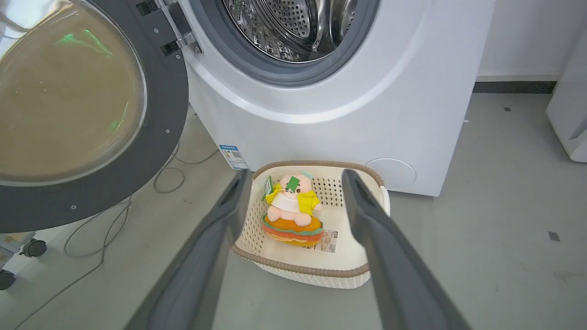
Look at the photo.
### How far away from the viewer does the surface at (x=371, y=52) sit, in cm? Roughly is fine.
The camera is 36cm from the surface at (x=371, y=52).

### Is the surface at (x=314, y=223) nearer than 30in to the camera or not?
Yes

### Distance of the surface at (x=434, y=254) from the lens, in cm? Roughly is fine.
It's 46cm away.

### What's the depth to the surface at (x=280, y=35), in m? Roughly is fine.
0.75m.

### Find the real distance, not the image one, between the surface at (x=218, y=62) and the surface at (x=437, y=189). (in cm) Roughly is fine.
Estimated: 56cm.

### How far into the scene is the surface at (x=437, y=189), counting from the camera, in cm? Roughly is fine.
About 50cm from the camera.

